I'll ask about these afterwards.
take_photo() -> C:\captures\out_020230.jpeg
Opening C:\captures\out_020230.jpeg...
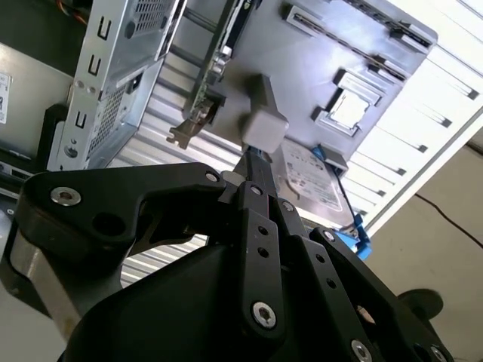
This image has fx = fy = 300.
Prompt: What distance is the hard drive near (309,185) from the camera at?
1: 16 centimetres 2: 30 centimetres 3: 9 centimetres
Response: 2

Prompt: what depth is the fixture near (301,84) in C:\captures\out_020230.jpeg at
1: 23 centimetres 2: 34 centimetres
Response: 2

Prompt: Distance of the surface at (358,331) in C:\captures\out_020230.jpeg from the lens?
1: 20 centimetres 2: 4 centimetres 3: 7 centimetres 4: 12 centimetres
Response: 3

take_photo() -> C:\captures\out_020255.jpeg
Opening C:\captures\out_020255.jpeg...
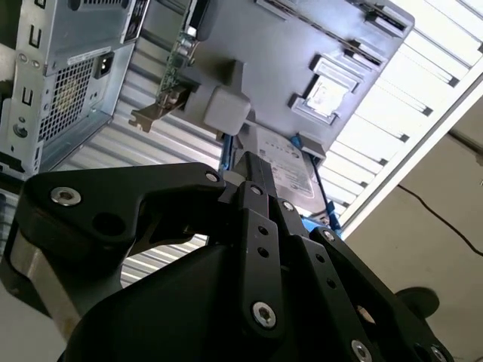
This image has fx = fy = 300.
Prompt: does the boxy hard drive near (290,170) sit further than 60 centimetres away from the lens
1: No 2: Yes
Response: 1

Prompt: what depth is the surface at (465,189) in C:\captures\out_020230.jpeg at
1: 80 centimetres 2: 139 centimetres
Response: 2

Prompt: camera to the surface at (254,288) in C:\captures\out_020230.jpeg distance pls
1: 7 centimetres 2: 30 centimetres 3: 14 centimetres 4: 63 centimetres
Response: 1

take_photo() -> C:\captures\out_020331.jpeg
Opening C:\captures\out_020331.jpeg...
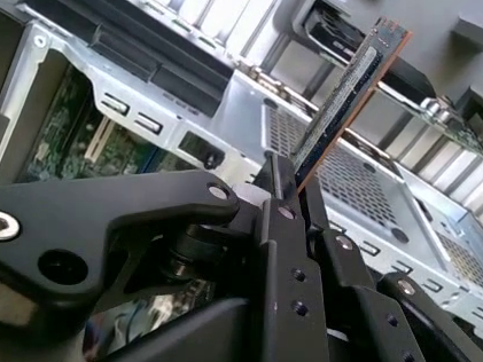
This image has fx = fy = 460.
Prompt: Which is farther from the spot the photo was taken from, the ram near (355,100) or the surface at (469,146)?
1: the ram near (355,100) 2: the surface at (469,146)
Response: 2

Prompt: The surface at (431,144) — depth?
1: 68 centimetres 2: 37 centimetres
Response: 2

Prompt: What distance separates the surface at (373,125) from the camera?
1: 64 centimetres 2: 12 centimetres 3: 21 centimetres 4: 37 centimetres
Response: 4

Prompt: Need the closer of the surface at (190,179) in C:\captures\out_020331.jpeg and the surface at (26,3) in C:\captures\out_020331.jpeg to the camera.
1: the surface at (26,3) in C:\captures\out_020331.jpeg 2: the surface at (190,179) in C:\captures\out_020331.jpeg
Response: 2

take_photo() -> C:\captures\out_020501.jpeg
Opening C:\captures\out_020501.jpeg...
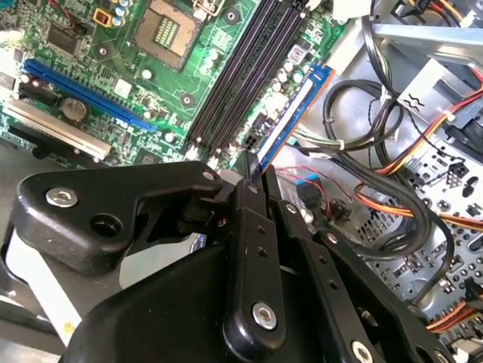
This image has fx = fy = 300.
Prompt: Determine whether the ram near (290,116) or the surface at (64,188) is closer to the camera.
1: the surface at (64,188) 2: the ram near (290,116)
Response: 1

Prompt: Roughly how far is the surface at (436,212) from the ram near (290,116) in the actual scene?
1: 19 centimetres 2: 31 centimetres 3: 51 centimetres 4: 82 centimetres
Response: 1

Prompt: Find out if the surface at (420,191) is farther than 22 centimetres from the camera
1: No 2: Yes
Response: 2

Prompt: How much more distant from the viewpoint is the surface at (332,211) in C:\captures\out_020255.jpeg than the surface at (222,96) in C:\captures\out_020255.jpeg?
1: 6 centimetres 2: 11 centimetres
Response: 1

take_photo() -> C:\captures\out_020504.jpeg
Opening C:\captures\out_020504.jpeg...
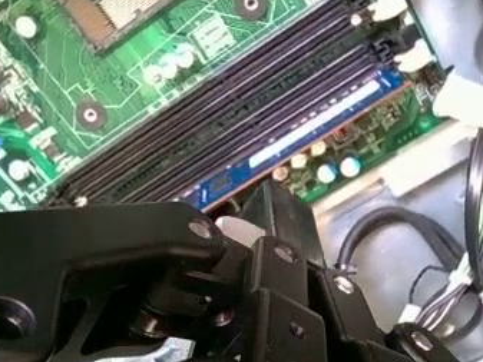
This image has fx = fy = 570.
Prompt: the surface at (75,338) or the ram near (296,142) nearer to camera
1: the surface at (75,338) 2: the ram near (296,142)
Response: 1

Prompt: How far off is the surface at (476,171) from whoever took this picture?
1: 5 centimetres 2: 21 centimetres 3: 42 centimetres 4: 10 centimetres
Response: 2

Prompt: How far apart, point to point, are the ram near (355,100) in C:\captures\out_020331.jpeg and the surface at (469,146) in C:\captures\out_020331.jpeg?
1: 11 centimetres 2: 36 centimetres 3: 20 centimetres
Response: 3

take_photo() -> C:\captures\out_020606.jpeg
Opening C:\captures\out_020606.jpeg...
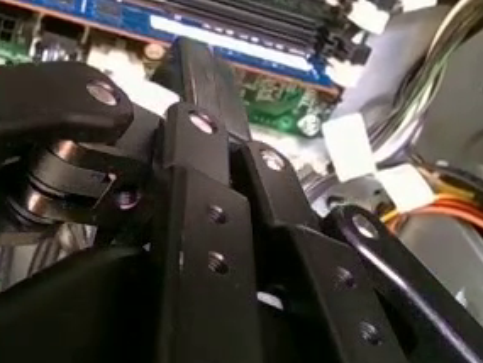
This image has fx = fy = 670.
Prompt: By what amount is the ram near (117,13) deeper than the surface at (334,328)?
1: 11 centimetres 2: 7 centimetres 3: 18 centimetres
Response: 1

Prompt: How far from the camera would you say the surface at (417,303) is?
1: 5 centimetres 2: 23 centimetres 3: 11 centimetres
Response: 3

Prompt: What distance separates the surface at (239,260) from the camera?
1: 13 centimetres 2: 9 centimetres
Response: 2

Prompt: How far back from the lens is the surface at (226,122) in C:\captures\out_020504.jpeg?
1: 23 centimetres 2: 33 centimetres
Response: 1

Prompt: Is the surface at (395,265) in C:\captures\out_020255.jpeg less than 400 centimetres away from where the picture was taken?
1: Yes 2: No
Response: 1

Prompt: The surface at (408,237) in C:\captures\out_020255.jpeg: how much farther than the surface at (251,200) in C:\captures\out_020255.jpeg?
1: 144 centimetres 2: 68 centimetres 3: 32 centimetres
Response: 1

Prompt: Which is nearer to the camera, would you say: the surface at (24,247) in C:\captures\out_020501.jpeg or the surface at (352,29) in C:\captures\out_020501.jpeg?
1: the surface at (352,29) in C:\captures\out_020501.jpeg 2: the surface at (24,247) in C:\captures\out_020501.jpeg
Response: 2

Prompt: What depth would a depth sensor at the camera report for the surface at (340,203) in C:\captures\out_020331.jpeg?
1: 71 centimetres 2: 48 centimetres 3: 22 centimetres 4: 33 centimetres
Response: 3

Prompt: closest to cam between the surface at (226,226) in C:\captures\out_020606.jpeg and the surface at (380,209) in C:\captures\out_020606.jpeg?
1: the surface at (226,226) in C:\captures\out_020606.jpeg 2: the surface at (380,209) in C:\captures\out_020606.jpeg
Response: 1

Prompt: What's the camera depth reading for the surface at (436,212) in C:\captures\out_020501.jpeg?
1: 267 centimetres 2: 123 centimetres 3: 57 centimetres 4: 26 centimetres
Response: 4

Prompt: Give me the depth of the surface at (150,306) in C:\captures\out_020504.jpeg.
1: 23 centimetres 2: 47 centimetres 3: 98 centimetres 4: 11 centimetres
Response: 4

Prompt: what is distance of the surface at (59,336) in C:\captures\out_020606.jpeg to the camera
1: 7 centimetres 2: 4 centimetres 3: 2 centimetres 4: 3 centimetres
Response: 1

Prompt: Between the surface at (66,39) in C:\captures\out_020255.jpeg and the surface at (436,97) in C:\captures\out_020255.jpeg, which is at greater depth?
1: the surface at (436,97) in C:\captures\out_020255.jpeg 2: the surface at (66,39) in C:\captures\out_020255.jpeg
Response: 1

